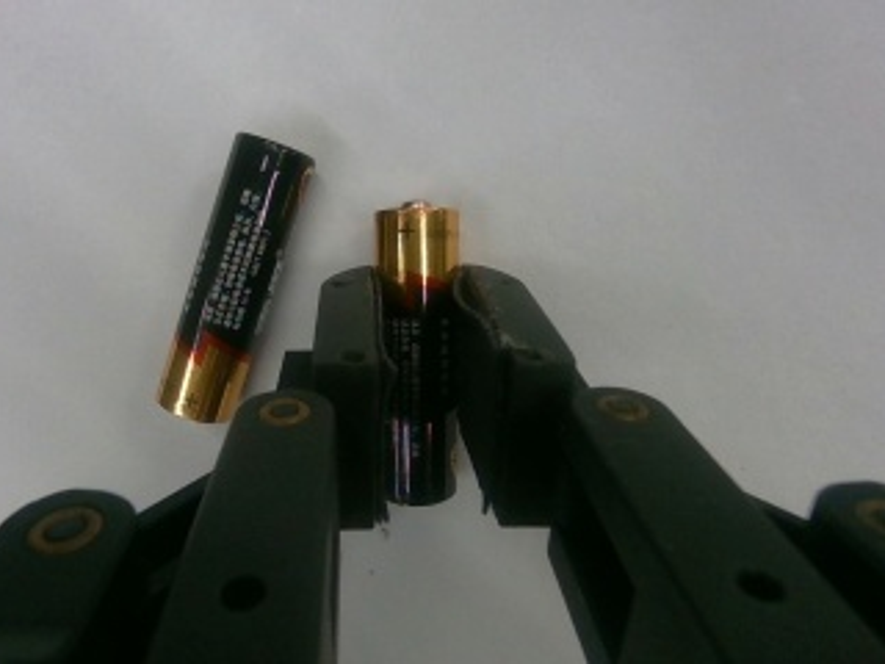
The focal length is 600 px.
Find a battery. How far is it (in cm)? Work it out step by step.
Location: (269, 170)
Opposite edges: (189, 419), (277, 145)
Apparent span = √((277 - 189)² + (419 - 145)²) = 288 px
Real span ≈ 5.0 cm
Distance = focal length × real span / apparent span = 600 × 5.0 / 288 = 10.4 cm
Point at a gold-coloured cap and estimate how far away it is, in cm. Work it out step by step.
Location: (416, 228)
Opposite edges: (417, 203), (417, 278)
Apparent span = 278 - 203 = 75 px
Real span ≈ 1.1 cm
Distance = focal length × real span / apparent span = 600 × 1.1 / 75 = 8.8 cm
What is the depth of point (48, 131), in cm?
11.5
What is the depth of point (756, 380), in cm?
10.5
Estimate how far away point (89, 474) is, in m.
0.123
